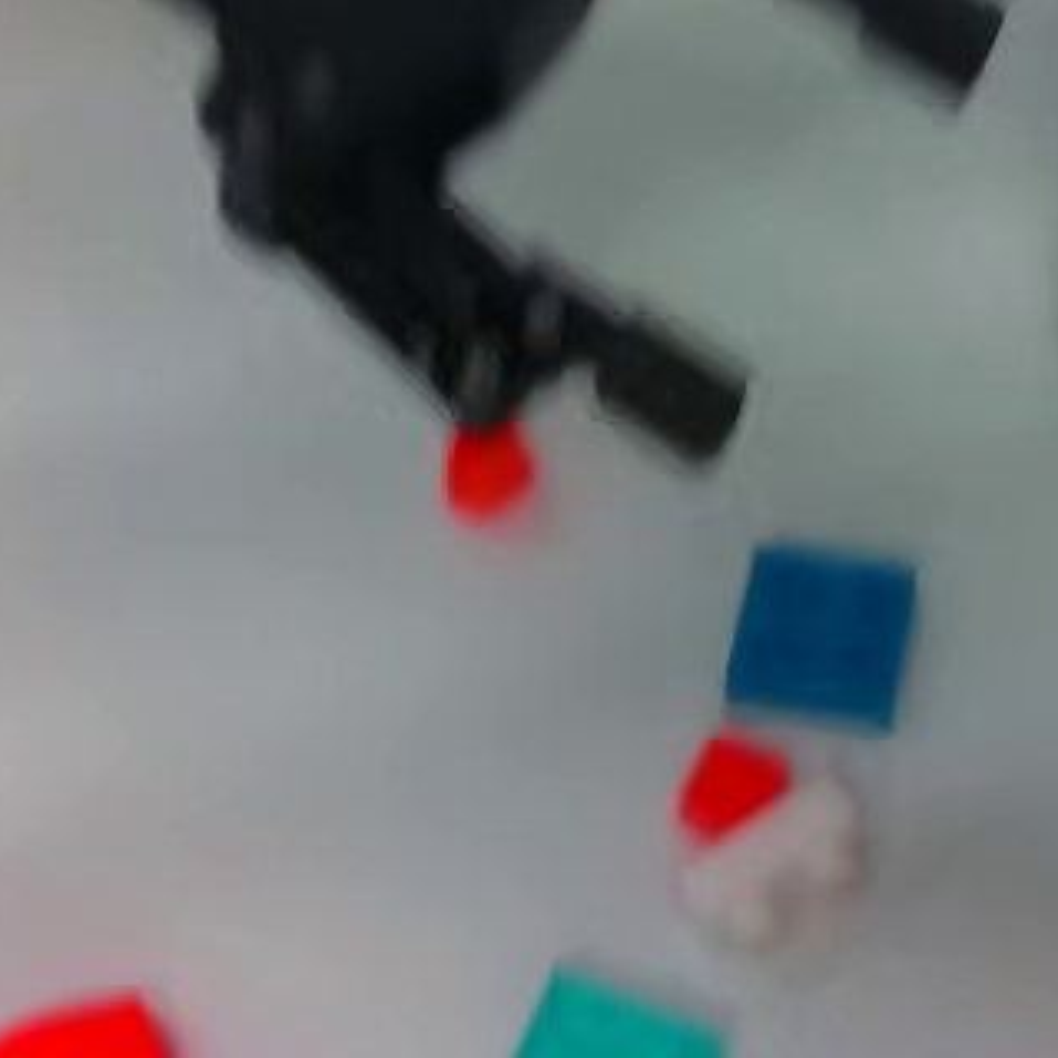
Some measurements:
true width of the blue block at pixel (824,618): 3 centimeters
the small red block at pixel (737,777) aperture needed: 2 centimeters
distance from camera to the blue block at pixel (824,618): 38 centimeters
